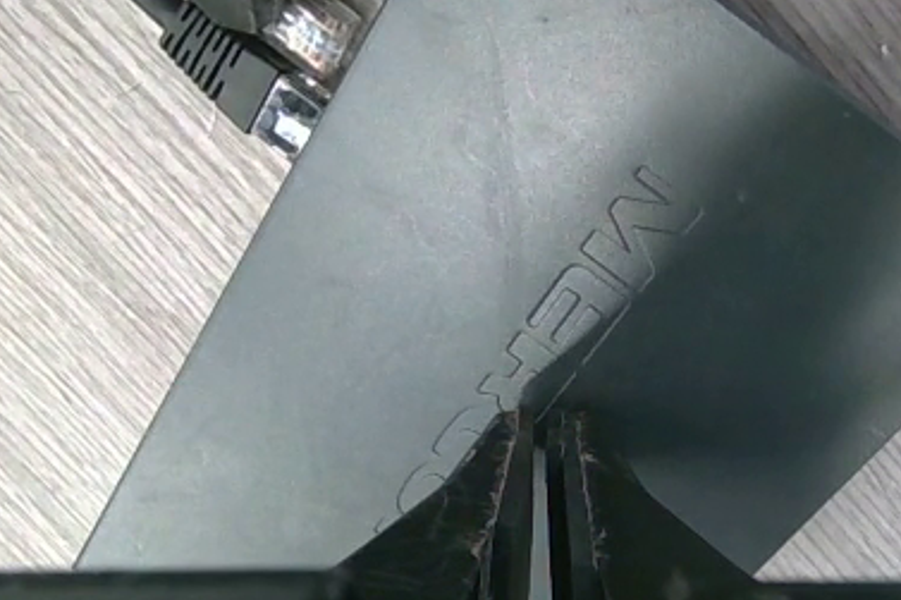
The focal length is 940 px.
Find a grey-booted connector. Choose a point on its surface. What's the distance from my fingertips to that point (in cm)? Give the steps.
Where the fingertips would meet: pixel (542, 439), depth ~ 14.9 cm
Grey-booted connector: pixel (261, 94), depth ~ 15.4 cm
Forward = object depth - fingertip depth = 15.4 - 14.9 = 0.5 cm
Right of the fingertips ~ -4.6 cm
Down from the fingertips ~ -5.6 cm
Distance = sqrt(forward**2 + right**2 + down**2) = sqrt(0.5**2 + (-4.6)**2 + (-5.6)**2) = 7.3 cm
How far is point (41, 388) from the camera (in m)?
0.205
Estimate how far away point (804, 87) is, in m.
0.127
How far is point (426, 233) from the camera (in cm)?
14.6
